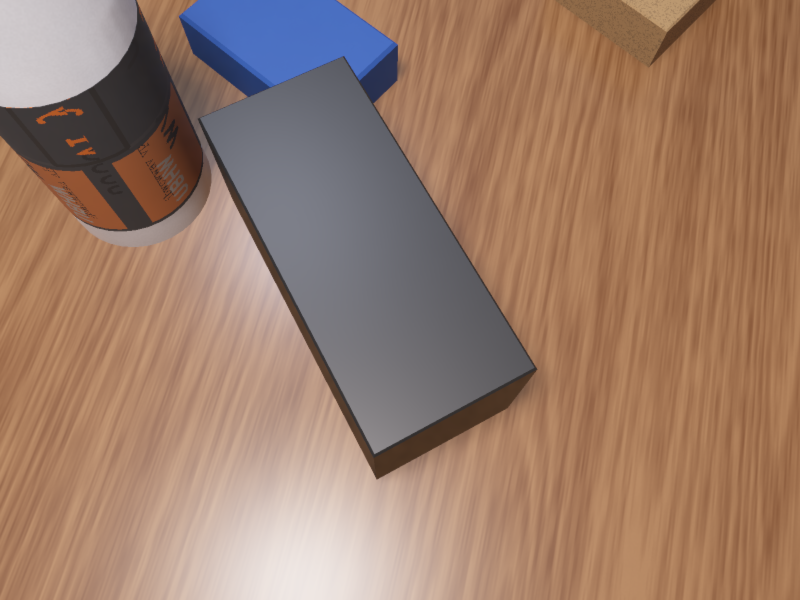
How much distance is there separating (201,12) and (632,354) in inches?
8.91

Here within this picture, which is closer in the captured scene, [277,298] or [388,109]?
[277,298]

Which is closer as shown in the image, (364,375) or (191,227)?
(364,375)

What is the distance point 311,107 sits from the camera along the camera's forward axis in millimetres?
250

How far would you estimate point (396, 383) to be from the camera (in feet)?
0.714

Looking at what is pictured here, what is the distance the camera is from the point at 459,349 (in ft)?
0.726

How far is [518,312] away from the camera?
0.291 meters

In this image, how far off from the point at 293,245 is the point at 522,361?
0.081m

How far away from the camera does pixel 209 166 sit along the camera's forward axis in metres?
0.309

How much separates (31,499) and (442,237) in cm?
17.7

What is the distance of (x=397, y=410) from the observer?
0.704 ft

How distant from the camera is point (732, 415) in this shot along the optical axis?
0.278 m

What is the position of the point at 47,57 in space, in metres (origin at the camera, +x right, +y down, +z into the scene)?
(-0.093, -0.064, 0.192)

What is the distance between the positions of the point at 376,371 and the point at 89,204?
0.417 ft

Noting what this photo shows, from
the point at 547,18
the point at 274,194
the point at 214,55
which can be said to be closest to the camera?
the point at 274,194

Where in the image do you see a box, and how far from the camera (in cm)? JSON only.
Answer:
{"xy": [366, 265], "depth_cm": 23.0}

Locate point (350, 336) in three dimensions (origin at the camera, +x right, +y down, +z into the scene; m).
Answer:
(-0.015, 0.011, 0.222)

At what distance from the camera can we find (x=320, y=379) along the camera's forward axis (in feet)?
0.919
